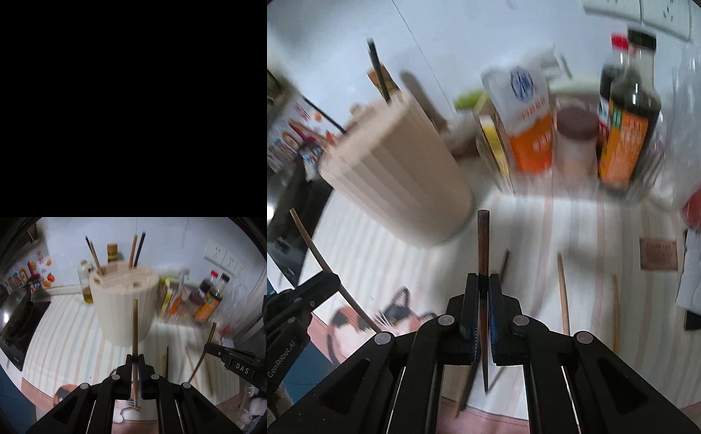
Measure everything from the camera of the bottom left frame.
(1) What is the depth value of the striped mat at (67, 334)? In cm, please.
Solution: 31.6 centimetres
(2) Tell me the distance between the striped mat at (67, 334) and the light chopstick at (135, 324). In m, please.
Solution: 0.311 metres
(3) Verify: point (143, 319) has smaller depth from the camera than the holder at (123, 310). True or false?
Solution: false
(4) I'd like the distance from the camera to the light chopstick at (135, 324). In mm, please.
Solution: 132 millimetres
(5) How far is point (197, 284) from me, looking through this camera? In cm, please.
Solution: 34.7 centimetres
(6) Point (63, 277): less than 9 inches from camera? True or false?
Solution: false
